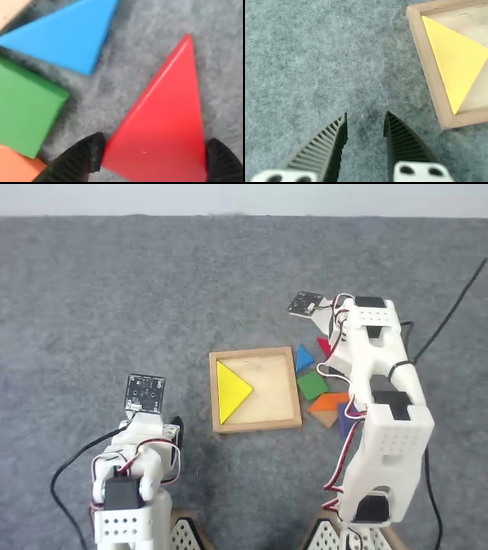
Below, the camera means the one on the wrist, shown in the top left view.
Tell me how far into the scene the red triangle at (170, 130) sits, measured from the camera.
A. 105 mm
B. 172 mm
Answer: A
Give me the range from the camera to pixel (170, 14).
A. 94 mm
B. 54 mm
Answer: A
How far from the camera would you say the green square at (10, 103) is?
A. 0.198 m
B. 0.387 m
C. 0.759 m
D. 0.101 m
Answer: D
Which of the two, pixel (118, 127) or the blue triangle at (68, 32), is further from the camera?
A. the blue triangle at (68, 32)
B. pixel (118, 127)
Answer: B
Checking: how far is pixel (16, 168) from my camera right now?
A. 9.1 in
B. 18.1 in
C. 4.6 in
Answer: C
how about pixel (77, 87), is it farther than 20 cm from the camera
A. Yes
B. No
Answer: B
